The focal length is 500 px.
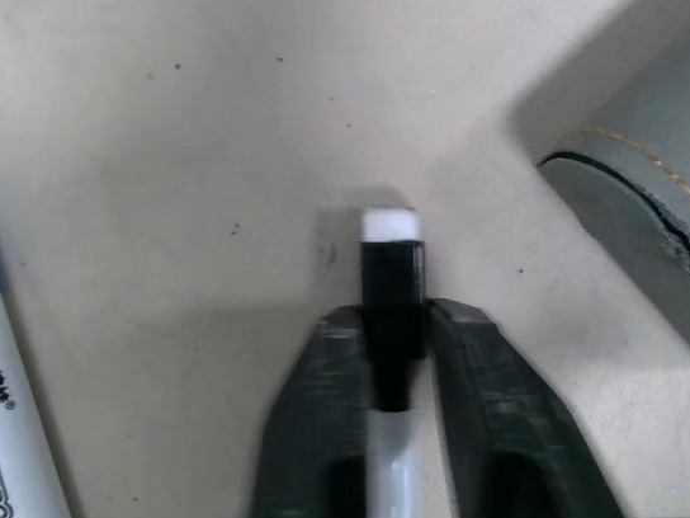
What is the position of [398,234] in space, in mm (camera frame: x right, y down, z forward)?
(11, -5, 100)

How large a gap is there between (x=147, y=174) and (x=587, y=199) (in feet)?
0.285

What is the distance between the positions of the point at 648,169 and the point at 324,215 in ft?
0.190

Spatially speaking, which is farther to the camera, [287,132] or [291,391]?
[287,132]

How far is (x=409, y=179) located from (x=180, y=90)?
0.050 meters

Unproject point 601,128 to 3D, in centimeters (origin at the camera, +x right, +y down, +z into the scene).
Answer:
(4.4, -2.2, 8.6)

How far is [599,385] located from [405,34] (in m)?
0.082

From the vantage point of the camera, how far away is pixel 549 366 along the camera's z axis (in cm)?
10.4

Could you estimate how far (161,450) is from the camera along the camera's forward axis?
10.4cm

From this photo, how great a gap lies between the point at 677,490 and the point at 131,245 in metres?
0.125

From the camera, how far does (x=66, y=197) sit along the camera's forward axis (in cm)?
10.3

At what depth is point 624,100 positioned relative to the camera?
3.50 inches

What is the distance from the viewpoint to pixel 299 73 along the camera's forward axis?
102 mm

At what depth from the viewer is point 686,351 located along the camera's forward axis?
102 millimetres

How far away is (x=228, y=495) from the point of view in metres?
0.103

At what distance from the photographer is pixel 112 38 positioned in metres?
0.102

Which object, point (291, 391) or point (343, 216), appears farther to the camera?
point (343, 216)

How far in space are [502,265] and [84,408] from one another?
93 mm

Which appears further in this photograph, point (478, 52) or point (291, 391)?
point (478, 52)

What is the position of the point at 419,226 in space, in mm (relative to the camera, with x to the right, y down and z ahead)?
(15, -7, 103)

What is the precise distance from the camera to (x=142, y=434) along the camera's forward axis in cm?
10.4
